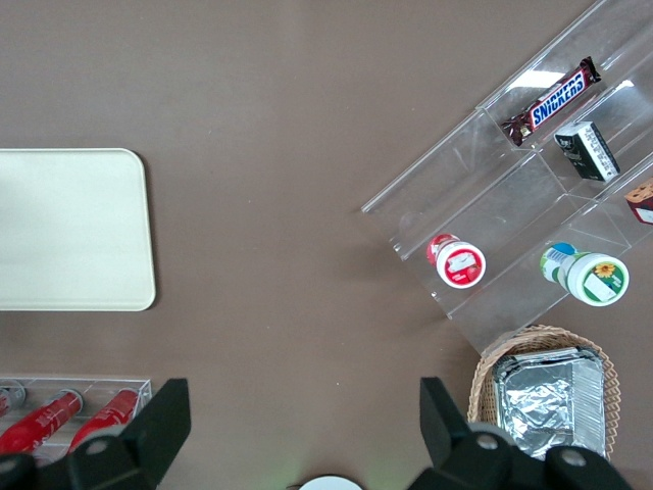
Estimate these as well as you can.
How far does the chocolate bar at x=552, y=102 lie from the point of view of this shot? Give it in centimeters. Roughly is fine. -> 51
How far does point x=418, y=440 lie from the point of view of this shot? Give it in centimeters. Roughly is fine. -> 69
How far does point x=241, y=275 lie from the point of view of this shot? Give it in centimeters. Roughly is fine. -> 64
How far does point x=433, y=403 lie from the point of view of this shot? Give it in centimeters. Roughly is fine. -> 12
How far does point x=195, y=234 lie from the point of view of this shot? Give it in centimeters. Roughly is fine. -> 63
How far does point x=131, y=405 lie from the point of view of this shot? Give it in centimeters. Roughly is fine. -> 65
